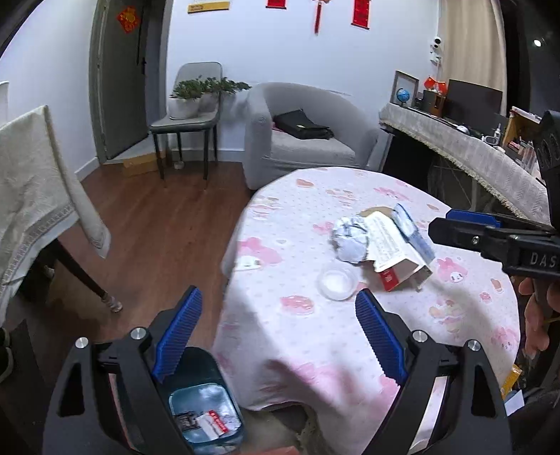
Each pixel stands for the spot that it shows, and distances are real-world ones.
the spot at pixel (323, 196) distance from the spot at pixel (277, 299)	8 inches.
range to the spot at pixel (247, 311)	7 inches.
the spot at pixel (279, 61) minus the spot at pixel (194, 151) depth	-15 inches.
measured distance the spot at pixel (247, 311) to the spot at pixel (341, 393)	4 inches.
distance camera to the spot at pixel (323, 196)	13 inches.
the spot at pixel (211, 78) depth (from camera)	46 inches.
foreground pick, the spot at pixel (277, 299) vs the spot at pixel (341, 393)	The spot at pixel (341, 393).
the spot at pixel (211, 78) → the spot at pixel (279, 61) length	19 inches.
